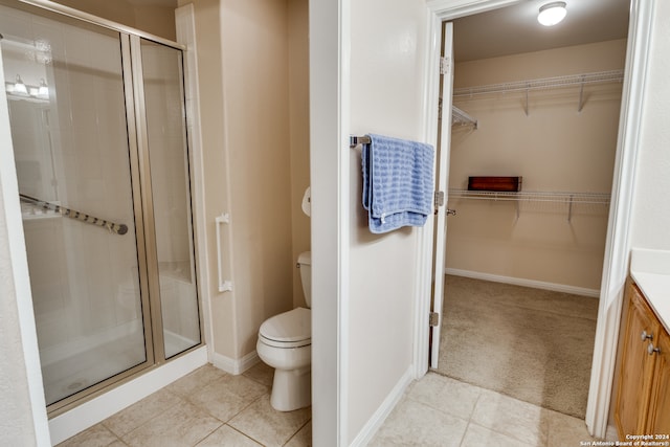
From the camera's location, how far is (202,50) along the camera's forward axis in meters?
2.05

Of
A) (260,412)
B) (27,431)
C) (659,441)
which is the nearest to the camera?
(27,431)

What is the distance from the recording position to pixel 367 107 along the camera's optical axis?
145 cm

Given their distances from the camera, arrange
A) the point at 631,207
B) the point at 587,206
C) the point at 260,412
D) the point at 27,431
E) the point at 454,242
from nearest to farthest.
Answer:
the point at 27,431
the point at 631,207
the point at 260,412
the point at 587,206
the point at 454,242

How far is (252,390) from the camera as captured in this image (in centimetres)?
206

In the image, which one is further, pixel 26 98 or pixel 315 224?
pixel 26 98

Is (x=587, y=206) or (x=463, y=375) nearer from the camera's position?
(x=463, y=375)

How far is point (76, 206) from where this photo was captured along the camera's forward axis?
198cm

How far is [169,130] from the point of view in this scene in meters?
2.16

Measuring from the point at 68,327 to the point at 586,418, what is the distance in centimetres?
281

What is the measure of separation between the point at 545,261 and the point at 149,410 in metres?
3.80

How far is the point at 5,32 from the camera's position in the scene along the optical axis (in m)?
1.67

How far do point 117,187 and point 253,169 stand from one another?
2.53 ft

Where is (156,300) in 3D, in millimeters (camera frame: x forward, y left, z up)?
(2115, 1070, -464)

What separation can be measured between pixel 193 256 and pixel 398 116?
1551 millimetres

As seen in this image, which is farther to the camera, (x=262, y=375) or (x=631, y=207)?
(x=262, y=375)

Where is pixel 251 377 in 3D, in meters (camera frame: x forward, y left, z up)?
(2.20, 0.52, -0.96)

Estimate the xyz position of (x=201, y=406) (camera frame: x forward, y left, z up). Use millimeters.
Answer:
(1916, 725, -995)

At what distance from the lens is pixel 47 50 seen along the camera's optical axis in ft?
5.90

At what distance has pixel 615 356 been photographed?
1637mm

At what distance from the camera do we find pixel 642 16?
1430 mm

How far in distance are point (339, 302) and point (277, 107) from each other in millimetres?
1530

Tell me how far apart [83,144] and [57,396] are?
1307mm
